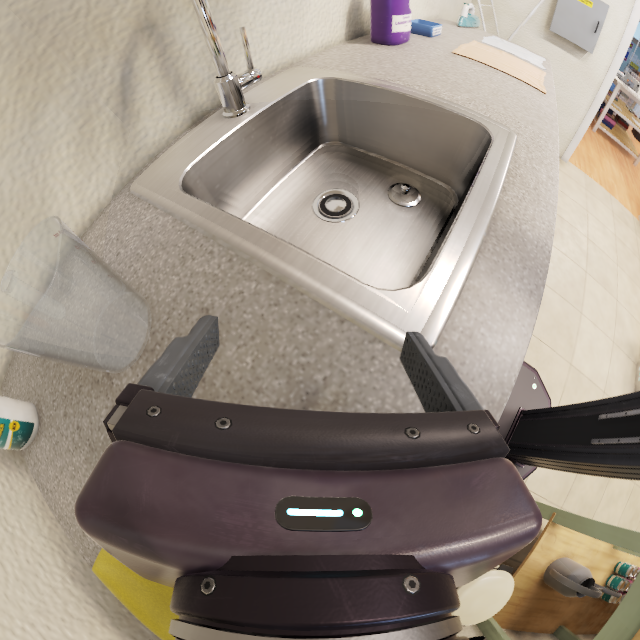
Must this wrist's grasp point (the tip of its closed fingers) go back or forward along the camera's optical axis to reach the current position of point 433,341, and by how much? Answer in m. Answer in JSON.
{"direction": "forward", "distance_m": 0.069}

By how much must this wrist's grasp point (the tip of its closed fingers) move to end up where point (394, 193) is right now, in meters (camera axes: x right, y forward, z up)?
(0.151, 0.336, 0.259)

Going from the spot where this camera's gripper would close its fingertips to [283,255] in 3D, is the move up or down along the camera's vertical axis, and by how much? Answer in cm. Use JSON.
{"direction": "up", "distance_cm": 7.6}

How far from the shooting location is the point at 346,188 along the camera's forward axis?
523 mm

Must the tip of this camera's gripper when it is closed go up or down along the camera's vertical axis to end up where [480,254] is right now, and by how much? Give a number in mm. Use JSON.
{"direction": "up", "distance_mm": 81}

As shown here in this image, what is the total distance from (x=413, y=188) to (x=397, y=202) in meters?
0.06

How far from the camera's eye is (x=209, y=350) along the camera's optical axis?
141mm

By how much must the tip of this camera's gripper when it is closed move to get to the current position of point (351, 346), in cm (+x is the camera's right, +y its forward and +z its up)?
(3.2, 7.8, -1.2)

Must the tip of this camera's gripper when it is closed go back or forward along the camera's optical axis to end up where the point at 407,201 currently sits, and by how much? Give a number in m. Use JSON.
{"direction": "forward", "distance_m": 0.327}

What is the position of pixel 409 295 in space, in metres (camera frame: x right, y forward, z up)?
(0.083, 0.250, 0.023)

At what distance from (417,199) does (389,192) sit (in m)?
0.06

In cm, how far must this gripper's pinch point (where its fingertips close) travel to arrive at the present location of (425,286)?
14.3

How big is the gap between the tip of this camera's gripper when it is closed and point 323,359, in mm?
80

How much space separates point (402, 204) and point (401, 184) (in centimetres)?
5.6

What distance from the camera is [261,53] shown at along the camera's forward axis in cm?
39.9

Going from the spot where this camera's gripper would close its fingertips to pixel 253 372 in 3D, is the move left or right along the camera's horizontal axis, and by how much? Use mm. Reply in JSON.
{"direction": "left", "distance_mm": 54}

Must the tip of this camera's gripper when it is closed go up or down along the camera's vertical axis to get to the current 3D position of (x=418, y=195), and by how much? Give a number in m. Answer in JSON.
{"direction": "up", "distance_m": 0.257}

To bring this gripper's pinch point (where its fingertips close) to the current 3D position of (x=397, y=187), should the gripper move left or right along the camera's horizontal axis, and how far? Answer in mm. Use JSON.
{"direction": "right", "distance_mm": 160}

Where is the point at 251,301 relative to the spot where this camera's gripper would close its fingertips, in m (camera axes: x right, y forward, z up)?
(-0.061, 0.102, 0.029)

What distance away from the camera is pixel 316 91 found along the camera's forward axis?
453mm
